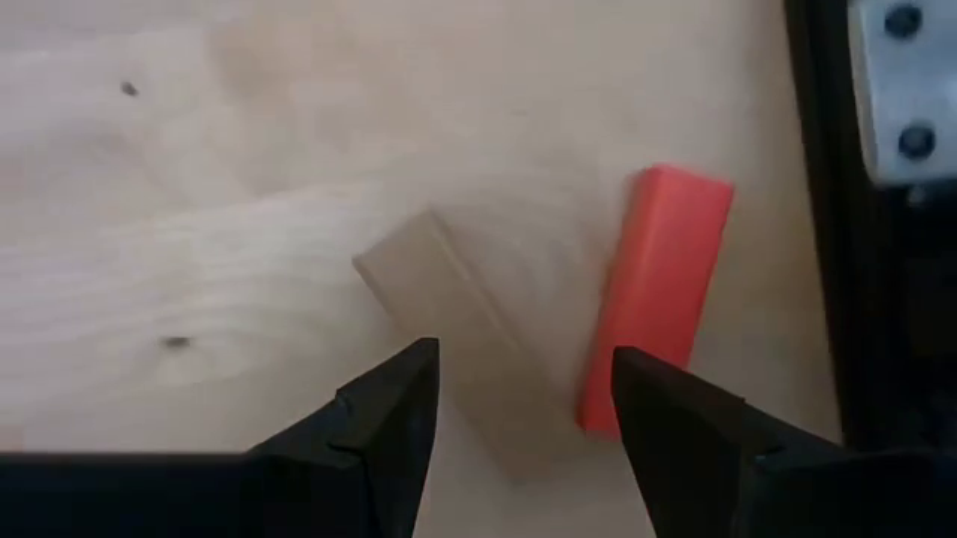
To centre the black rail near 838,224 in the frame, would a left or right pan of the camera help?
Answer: right
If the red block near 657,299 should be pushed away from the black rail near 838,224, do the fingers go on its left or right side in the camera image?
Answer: right
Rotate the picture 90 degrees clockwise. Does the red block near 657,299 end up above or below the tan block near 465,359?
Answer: below
